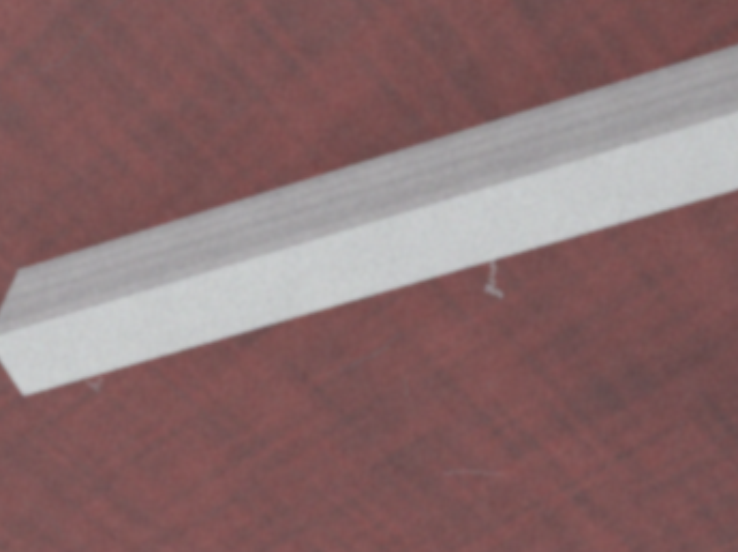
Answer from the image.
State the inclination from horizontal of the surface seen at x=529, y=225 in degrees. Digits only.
0

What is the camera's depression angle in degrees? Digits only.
56

